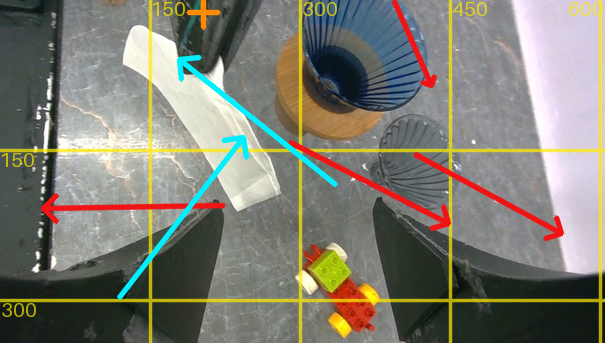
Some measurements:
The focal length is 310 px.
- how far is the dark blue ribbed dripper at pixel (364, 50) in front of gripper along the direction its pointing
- 15.8 centimetres
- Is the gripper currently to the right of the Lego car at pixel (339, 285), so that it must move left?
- no
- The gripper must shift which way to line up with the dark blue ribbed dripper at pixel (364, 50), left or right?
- right
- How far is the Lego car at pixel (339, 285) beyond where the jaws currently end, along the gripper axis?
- 3.8 centimetres
